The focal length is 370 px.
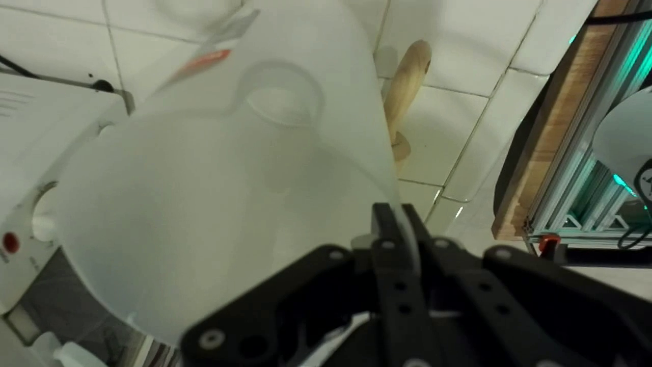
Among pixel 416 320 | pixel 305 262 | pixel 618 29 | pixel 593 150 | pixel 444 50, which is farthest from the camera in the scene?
pixel 593 150

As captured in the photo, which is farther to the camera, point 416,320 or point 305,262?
point 305,262

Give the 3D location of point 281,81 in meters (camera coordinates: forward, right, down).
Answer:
(0.286, -0.036, -0.079)

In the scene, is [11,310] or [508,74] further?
[508,74]

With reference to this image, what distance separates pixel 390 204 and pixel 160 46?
0.844ft

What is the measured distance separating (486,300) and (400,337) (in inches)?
1.11

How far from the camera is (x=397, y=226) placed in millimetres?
144

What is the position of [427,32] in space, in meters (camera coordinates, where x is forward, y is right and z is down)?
(0.295, 0.077, -0.120)

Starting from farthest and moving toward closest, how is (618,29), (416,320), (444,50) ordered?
(618,29)
(444,50)
(416,320)

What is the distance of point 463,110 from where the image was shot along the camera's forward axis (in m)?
0.339

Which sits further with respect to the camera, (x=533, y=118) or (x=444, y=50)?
(x=533, y=118)

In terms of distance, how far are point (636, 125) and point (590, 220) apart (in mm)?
187

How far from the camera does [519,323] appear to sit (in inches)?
3.25

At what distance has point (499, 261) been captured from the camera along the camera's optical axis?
116mm

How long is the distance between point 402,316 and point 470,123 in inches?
11.76

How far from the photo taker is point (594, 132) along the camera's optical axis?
48.8 cm

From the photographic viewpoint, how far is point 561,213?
0.573 m

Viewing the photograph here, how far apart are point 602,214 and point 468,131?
36.2 centimetres

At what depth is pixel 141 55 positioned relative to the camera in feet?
1.051

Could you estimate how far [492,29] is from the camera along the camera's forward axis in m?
0.290

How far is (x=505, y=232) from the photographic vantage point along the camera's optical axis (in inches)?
25.34

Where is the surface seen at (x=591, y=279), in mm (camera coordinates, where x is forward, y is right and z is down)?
(108, 76, 27)

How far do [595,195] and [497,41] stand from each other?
0.382 meters
